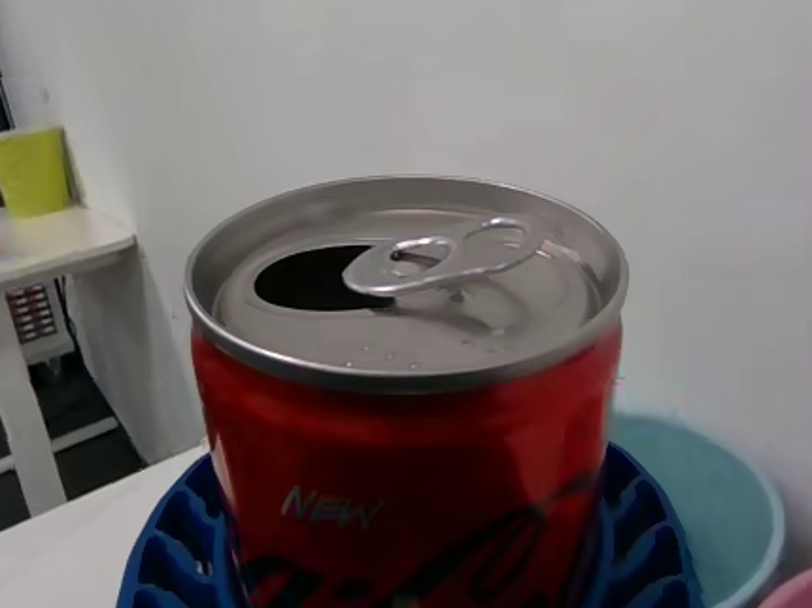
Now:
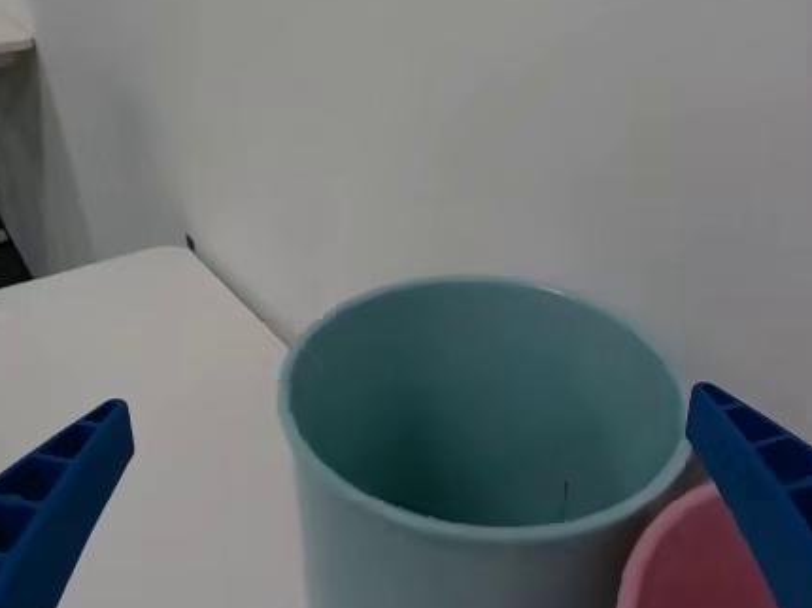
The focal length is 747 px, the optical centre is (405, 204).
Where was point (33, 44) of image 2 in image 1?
[134, 241]
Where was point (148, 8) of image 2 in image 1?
[238, 200]
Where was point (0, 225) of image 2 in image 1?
[110, 413]
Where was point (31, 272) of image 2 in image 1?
[141, 456]
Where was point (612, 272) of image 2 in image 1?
[688, 388]
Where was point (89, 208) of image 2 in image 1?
[196, 387]
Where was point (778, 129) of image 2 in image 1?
[800, 246]
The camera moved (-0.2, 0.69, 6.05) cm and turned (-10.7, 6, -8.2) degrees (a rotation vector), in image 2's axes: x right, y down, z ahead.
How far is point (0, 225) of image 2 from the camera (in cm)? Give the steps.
Same point in image 1: (110, 413)
Lens distortion: small
Without the rotation = (110, 413) rotated by (10.7, -6, 8.2) degrees = (8, 225)
Shift in x = 8 - 0 = 8 px, too small to triangulate
Estimated depth ≈ 254.8 cm
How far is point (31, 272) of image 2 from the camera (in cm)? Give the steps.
Same point in image 1: (141, 456)
Lens distortion: small
Without the rotation = (141, 456) rotated by (10.7, -6, 8.2) degrees = (38, 271)
Shift in x = 38 - 31 = 7 px, too small to triangulate
Estimated depth ≈ 222.0 cm
